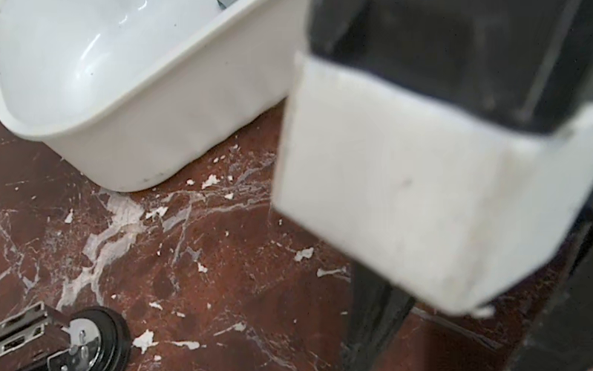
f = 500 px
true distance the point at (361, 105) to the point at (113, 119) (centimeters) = 18
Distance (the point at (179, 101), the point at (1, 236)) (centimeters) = 15
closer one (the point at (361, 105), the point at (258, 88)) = point at (361, 105)
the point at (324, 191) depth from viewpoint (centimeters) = 6
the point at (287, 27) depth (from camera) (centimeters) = 23
